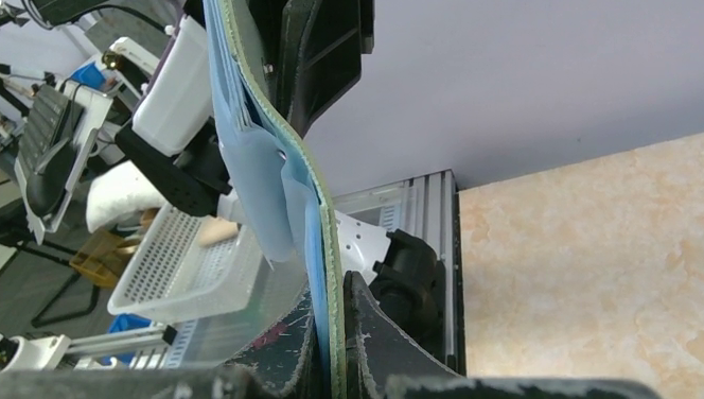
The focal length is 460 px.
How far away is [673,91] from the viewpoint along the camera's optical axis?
0.66 metres

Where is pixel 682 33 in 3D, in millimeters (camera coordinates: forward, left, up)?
(612, -439, 220)

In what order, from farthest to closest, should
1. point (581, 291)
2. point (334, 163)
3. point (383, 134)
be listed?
point (334, 163) → point (383, 134) → point (581, 291)

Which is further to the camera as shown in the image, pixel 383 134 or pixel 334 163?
pixel 334 163

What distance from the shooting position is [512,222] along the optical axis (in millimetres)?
681

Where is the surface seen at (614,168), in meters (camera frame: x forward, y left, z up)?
(0.669, -0.384, 0.046)

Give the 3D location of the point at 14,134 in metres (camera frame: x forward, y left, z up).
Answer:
(2.744, 2.034, 0.393)

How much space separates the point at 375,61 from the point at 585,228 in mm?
387

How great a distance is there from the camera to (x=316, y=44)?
19.8 cm

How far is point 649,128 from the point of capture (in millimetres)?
707

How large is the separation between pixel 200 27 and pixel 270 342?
0.33 meters

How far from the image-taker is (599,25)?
624mm

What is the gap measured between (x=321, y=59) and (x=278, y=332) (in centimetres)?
13.9

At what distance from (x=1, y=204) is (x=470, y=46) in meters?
3.40

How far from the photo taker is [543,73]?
0.68m

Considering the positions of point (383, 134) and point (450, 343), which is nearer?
point (450, 343)

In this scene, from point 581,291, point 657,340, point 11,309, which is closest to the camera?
point 657,340

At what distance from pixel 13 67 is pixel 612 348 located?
12.365 feet

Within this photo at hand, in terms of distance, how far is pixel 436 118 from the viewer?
761 millimetres

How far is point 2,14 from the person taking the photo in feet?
9.59

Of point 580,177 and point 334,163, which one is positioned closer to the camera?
point 580,177

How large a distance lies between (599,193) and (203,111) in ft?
1.77

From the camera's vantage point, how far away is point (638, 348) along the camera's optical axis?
479 millimetres
